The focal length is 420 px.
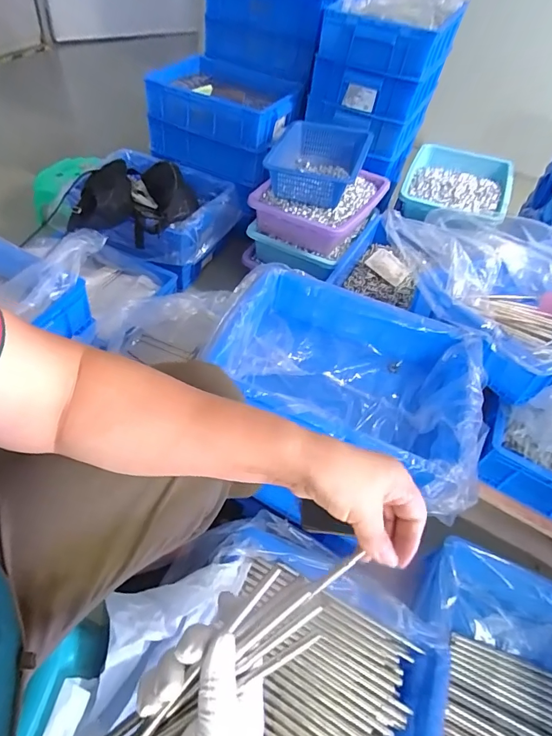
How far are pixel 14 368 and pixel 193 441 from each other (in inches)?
5.51

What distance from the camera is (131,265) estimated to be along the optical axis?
1134mm

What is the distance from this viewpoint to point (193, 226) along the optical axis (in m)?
1.079

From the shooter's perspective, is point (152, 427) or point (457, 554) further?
point (457, 554)

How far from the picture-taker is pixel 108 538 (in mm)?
376

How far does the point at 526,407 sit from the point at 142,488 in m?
0.683

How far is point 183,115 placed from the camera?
46.30 inches

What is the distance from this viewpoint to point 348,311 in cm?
81.7

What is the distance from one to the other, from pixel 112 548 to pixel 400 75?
3.952 feet

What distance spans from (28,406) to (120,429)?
0.069 meters

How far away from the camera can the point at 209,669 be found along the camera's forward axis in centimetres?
29.0

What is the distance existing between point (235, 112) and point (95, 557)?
114.3 centimetres

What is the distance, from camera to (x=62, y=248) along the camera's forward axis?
2.411ft

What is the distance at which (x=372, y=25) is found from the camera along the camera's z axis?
3.384 feet

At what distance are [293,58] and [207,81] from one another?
32.0 centimetres

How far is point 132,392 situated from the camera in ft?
1.073

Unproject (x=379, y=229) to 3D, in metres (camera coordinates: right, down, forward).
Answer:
(0.300, -0.416, 1.258)

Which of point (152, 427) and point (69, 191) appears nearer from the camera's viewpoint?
point (152, 427)

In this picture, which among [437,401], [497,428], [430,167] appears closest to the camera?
[437,401]

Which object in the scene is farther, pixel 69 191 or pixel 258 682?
pixel 69 191

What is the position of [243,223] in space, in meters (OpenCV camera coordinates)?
(-0.107, -0.450, 1.265)

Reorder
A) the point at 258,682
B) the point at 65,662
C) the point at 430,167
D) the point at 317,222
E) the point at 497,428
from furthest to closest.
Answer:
the point at 430,167 > the point at 317,222 > the point at 497,428 > the point at 65,662 > the point at 258,682

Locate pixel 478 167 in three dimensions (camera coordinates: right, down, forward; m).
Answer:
(0.618, -0.628, 1.337)
